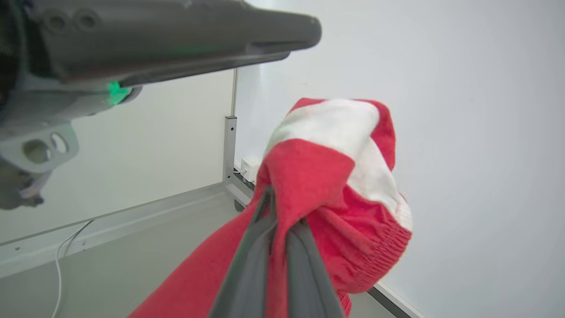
[request] How much farther into the scene does the spot at (193, 206) lie than the spot at (425, 297)?
[A] 17.2 centimeters
[B] 36.5 centimeters
[reply] [B] 36.5 centimeters
[request] What is the distance between the camera and the spot at (473, 16)?
[A] 75.0 centimeters
[B] 148.0 centimeters
[C] 19.3 centimeters
[D] 38.1 centimeters
[reply] [D] 38.1 centimeters
[request] Could you figure out which of the spot at (217, 156) and the spot at (479, 158) is farther away?
[A] the spot at (217, 156)
[B] the spot at (479, 158)
[reply] [A] the spot at (217, 156)
[request] Does the spot at (484, 125) lie beyond 21 centimeters of the camera?
[A] No
[B] Yes
[reply] [B] Yes
